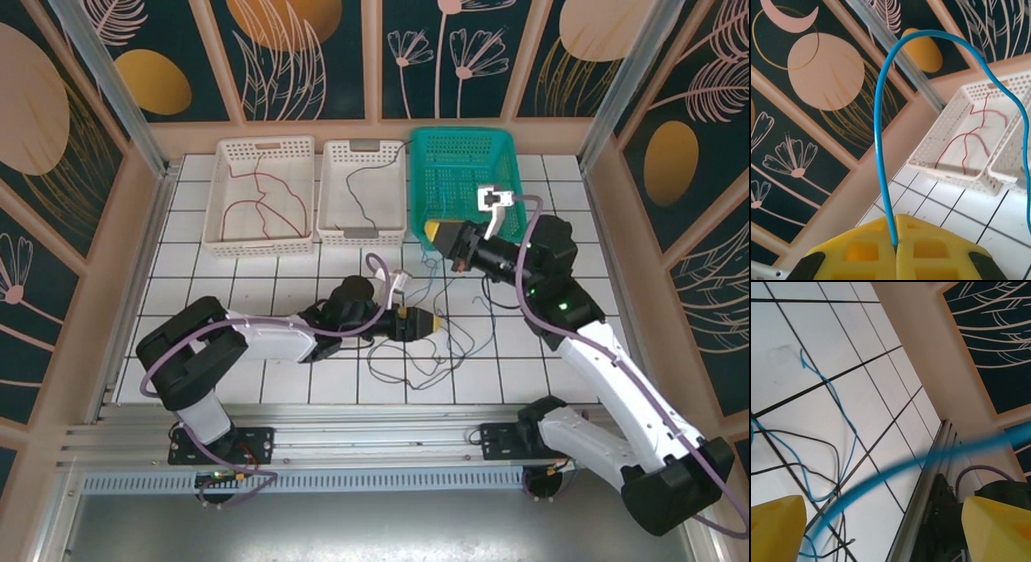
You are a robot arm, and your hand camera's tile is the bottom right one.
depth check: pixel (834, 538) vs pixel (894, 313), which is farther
pixel (894, 313)
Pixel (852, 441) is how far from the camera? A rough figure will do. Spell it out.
two hundred seventy-one millimetres
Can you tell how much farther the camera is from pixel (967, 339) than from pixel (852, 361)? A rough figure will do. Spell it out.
one hundred ninety-seven millimetres
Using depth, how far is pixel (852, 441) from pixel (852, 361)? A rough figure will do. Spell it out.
one hundred twenty-three millimetres
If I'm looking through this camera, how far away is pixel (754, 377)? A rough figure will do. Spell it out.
one hundred ninety-two millimetres
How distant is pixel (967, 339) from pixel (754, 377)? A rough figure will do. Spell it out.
four hundred sixty-three millimetres
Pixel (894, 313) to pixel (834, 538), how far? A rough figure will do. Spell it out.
five hundred millimetres
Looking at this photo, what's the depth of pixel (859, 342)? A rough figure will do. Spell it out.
three hundred sixty millimetres
